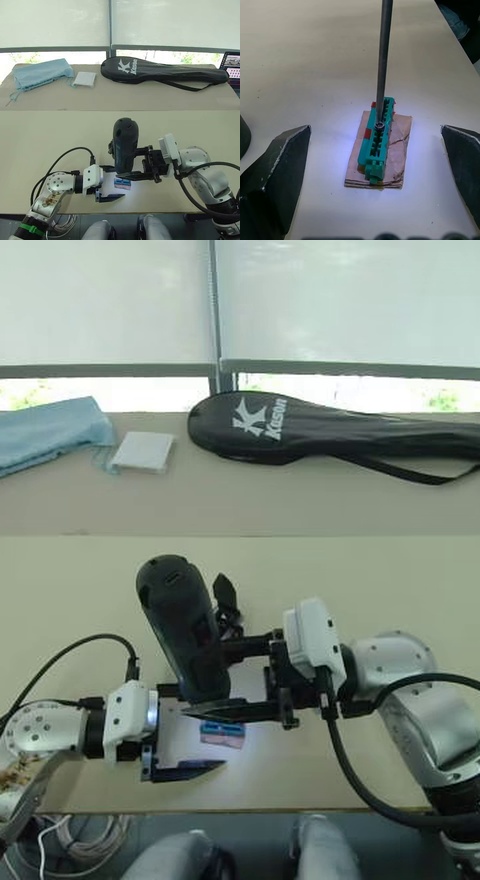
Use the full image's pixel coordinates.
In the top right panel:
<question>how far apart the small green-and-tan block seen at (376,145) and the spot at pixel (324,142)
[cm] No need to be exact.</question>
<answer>roughly 3 cm</answer>
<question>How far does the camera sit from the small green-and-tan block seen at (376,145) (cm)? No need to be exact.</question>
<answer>roughly 9 cm</answer>
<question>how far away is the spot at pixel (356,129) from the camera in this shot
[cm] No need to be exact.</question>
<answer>roughly 12 cm</answer>
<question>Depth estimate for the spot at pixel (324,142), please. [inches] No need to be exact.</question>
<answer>roughly 4 in</answer>
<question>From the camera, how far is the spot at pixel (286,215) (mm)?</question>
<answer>roughly 73 mm</answer>
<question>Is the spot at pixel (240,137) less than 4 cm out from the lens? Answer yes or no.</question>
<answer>no</answer>
